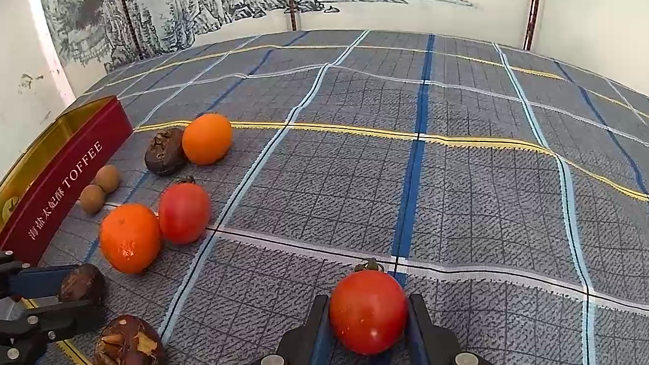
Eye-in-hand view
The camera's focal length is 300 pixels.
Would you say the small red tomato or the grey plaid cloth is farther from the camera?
grey plaid cloth
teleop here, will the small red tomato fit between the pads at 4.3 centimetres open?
Yep.
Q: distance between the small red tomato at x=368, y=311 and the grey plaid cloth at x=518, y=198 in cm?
12.3
